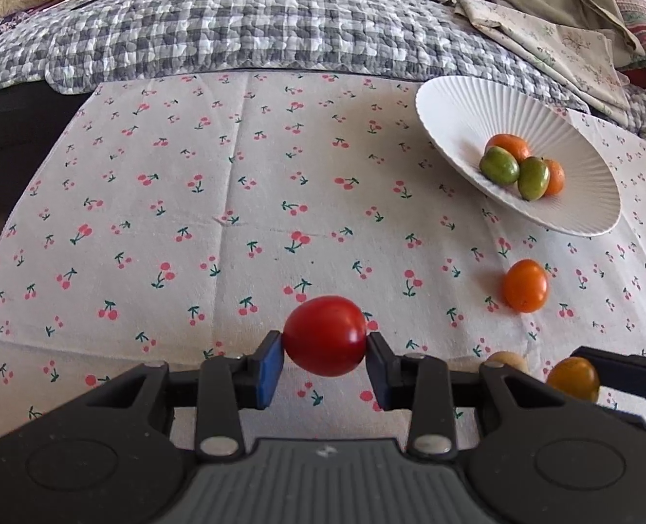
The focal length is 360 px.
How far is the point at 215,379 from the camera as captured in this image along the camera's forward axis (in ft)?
0.282

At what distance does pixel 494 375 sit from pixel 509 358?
0.366ft

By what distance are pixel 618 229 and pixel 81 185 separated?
50.6 centimetres

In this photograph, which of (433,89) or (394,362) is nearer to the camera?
(394,362)

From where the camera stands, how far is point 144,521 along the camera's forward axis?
0.131 ft

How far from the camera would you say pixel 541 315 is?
219mm

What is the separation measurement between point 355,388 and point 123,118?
0.314m

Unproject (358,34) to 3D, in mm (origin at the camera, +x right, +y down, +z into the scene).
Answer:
(40, -255, 349)

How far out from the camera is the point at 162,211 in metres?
0.235

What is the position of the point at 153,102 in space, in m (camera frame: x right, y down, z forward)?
(-0.170, -0.159, 0.310)

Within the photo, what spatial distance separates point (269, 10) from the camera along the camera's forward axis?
0.339 metres

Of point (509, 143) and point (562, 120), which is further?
point (562, 120)

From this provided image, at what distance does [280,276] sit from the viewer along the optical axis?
0.218 metres

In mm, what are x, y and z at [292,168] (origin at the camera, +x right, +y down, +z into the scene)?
(-24, -72, 272)

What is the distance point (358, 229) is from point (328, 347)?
122 mm

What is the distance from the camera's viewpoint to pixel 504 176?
0.826ft

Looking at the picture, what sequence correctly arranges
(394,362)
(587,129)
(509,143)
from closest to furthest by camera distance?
(394,362), (509,143), (587,129)

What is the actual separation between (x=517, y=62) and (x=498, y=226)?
29.7cm

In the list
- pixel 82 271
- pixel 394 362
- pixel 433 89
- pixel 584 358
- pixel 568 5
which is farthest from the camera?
pixel 568 5

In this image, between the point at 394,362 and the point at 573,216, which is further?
the point at 573,216

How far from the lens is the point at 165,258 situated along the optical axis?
21.4cm

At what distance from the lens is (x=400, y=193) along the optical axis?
10.47 inches

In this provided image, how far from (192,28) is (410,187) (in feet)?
0.985
